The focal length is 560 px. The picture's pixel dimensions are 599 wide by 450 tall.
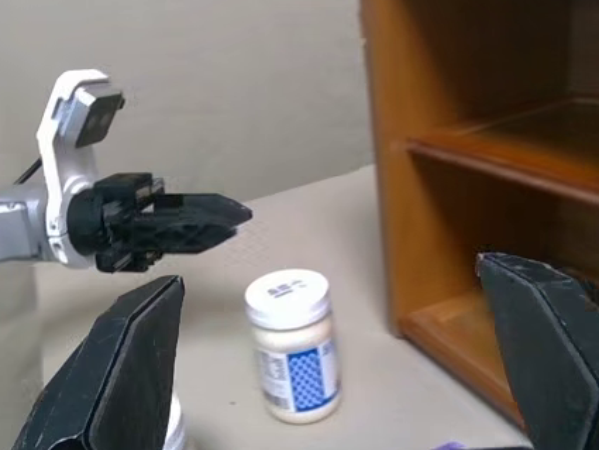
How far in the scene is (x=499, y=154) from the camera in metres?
0.37

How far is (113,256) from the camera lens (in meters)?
0.38

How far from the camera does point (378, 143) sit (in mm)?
430

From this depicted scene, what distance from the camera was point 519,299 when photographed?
9.4 cm

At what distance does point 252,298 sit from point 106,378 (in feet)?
1.02

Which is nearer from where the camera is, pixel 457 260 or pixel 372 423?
pixel 372 423

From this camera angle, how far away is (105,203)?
369 mm

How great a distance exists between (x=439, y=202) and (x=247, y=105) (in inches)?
18.31

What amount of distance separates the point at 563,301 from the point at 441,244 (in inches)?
15.79

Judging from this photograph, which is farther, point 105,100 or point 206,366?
point 206,366

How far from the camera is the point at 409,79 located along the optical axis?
42.0 cm

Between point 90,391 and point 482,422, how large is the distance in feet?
1.18

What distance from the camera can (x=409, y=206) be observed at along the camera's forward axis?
45.3cm

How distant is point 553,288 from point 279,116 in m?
0.81

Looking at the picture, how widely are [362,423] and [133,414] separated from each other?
0.33 metres

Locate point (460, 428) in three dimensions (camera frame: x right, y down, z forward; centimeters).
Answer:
(10.8, 13.6, 37.5)

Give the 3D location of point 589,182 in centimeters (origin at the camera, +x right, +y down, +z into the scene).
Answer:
(15.1, -2.2, 29.8)

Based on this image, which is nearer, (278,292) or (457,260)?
(278,292)

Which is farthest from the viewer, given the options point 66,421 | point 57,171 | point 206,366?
point 206,366

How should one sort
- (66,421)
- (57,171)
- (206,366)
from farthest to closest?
(206,366) → (57,171) → (66,421)

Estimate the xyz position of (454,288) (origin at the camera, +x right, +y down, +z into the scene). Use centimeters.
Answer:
(13.7, 5.6, 49.9)

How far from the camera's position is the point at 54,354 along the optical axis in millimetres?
466

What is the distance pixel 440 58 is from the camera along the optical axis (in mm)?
428
